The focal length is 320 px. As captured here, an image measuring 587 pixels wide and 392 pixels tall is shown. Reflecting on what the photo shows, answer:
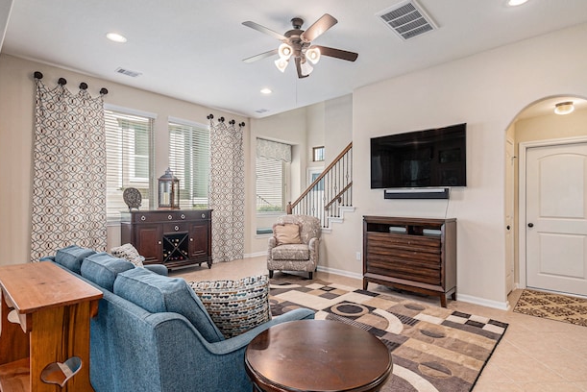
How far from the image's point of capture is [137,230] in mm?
4756

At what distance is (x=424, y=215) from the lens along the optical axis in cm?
415

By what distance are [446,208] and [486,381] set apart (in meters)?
2.23

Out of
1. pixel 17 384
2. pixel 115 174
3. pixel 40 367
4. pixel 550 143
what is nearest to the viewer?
pixel 40 367

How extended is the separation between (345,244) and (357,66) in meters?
2.62

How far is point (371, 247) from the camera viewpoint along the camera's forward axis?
418 cm

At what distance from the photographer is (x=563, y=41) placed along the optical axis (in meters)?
3.21

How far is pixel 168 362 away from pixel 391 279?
330 cm

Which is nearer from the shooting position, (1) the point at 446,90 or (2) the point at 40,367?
(2) the point at 40,367

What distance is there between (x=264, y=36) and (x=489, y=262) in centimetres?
356

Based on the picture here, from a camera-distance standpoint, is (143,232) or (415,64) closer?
(415,64)

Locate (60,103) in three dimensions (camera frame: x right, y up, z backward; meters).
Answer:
(-3.06, 1.22, -4.28)

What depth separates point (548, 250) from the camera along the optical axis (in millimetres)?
4163

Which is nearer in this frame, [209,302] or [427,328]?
[209,302]

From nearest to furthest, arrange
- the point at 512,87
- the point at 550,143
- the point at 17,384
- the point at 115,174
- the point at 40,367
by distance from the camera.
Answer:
the point at 40,367 → the point at 17,384 → the point at 512,87 → the point at 550,143 → the point at 115,174

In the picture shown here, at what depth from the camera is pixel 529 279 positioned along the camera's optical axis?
4.31 metres

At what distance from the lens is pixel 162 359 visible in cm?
114

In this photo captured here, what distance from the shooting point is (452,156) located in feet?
12.6

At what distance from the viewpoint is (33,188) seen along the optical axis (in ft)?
13.4

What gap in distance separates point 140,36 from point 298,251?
10.9ft

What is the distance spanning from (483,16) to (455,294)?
301cm

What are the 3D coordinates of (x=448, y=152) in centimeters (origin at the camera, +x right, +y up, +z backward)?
(188, 53, -387)

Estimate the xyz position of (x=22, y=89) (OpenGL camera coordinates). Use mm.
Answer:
(-3361, 1319, -4057)
